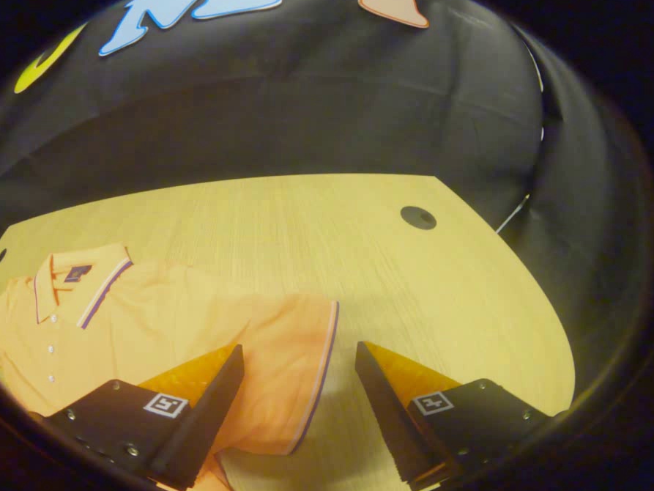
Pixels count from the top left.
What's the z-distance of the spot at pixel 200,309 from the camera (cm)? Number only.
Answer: 16.5
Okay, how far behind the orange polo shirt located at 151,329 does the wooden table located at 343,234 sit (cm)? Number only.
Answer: 11.6
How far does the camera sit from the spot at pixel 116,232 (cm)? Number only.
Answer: 20.9
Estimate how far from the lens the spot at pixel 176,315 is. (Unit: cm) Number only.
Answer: 15.6
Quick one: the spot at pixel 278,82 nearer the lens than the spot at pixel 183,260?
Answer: no
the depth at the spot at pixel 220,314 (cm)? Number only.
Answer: 16.6
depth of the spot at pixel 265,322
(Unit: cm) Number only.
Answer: 16.9
